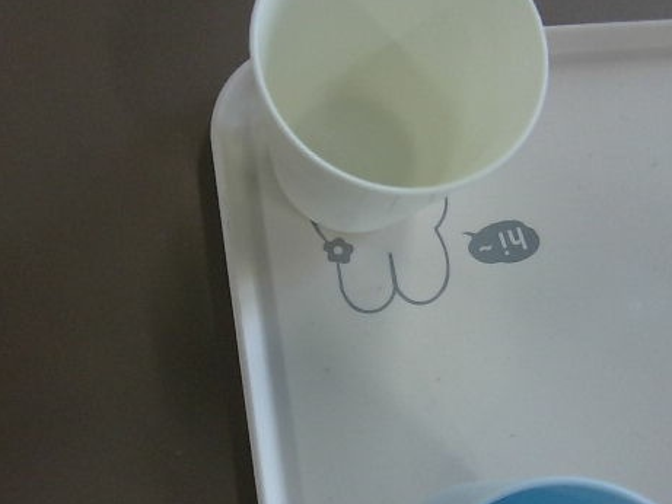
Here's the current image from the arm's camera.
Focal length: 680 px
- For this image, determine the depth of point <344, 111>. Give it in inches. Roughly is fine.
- approximately 10 inches
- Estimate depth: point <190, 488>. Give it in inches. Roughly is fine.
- approximately 9 inches
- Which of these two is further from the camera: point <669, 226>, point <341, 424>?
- point <669, 226>
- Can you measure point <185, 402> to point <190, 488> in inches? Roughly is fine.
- approximately 1 inch
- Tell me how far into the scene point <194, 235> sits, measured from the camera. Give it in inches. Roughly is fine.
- approximately 9 inches
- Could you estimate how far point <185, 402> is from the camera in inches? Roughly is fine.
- approximately 9 inches
